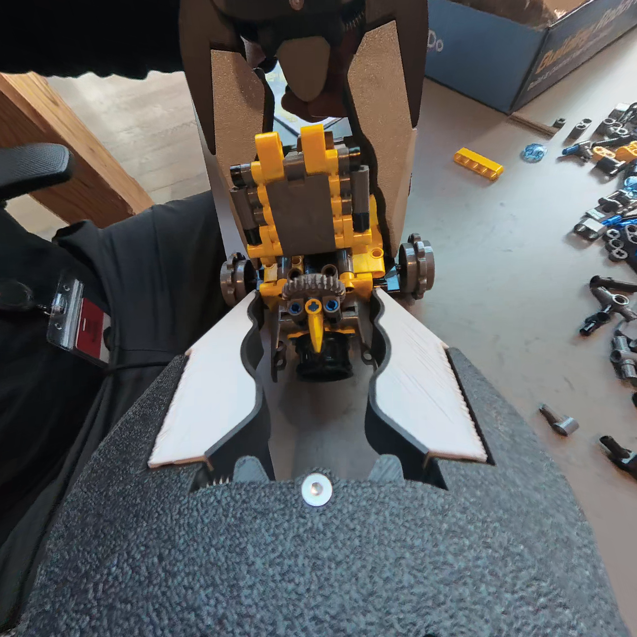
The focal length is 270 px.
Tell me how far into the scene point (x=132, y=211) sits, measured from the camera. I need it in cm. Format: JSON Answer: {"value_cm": 80.2}
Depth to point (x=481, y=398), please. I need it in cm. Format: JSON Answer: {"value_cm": 7.5}
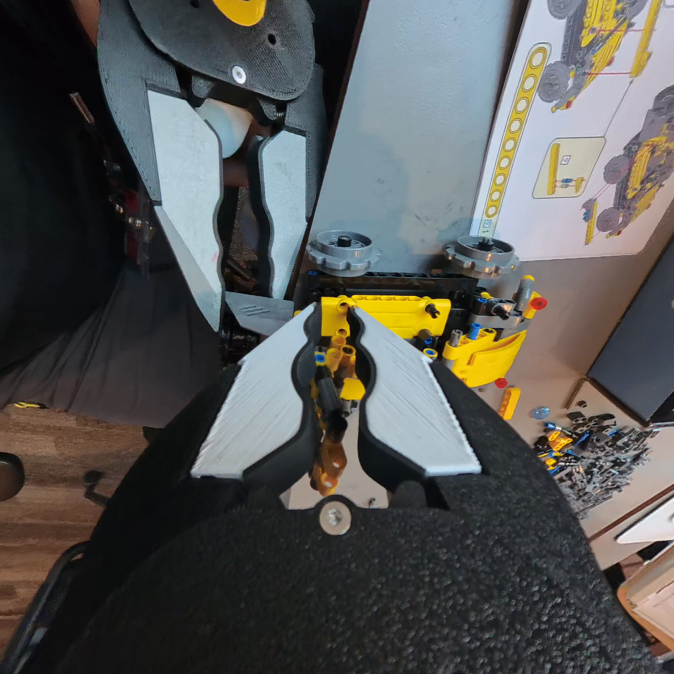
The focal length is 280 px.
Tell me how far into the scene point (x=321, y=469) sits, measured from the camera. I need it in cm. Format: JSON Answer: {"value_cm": 12.4}
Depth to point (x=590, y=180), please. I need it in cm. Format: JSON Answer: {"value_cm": 16.5}
